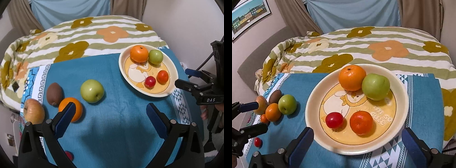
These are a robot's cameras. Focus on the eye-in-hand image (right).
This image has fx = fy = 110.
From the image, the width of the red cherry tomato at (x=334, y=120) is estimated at 3.3 cm.
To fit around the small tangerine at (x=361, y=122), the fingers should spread 3.9 cm.
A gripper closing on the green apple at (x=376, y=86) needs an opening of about 5.3 cm.
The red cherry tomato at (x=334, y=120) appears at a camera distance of 17.7 cm.
